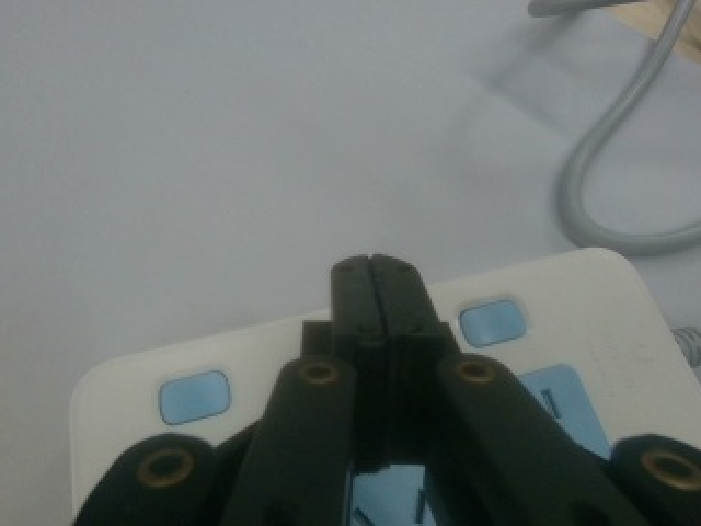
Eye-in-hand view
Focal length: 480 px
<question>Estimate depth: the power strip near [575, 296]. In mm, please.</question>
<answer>143 millimeters from the camera.</answer>
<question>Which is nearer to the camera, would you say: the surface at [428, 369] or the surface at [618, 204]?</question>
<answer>The surface at [428, 369], by the look of it.</answer>
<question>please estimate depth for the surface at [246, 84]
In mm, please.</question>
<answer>The camera is 205 millimeters from the surface at [246, 84].</answer>
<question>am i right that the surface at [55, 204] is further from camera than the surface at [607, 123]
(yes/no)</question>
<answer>No.</answer>
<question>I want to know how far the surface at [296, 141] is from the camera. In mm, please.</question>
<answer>It's about 194 millimeters away.</answer>
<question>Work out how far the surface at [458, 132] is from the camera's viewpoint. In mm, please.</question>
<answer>About 202 millimeters from the camera.</answer>
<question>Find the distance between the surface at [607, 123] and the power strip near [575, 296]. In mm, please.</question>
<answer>They're about 103 millimeters apart.</answer>
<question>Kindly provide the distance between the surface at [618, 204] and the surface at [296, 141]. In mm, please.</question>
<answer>~131 millimeters</answer>
